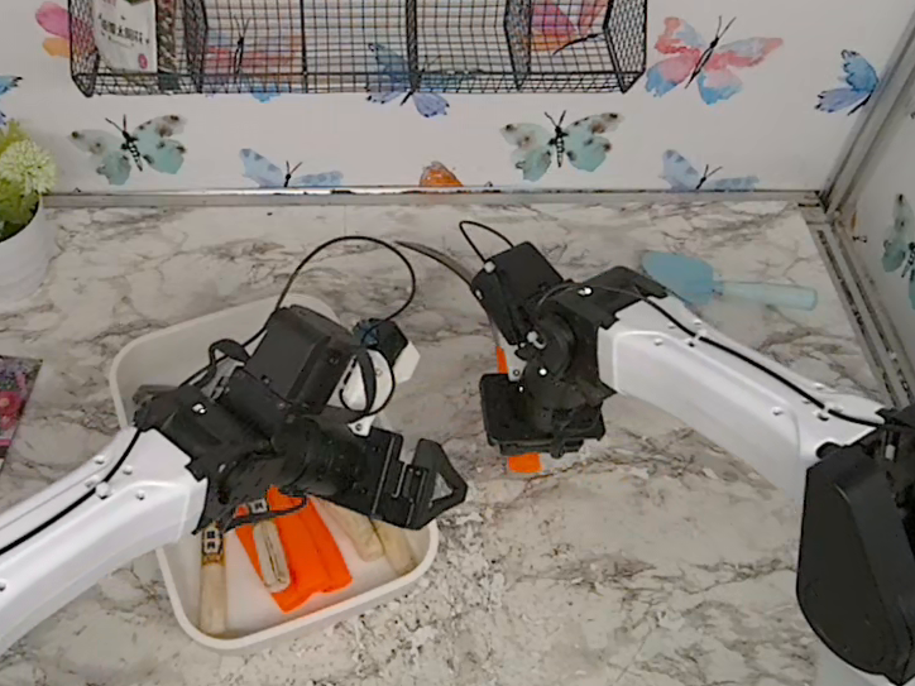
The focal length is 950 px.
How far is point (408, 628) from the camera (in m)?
0.884
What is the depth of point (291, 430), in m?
0.672
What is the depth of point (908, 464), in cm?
53.9
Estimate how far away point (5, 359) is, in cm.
107.7
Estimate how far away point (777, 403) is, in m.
0.550
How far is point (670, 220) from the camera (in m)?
1.213
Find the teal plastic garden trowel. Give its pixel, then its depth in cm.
(696, 281), 114.9 cm
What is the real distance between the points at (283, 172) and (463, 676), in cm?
67.4
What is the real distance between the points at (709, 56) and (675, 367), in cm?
65.8
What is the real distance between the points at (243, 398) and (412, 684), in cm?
37.3
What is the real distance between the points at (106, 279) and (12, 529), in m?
0.688
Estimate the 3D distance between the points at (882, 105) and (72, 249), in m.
0.995
